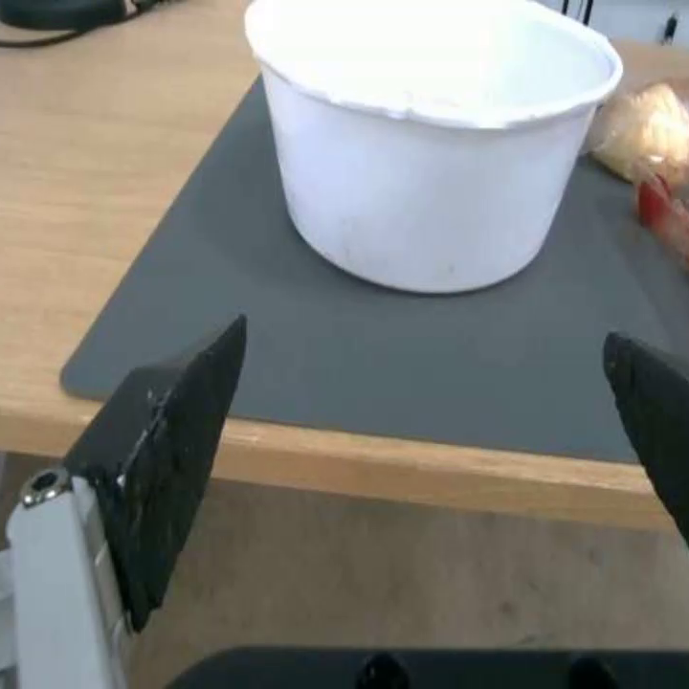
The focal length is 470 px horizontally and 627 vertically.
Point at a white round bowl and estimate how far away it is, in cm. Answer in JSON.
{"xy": [431, 118], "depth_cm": 20.2}
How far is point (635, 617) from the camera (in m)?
0.96
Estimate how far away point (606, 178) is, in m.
0.39
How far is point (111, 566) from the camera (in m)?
0.07
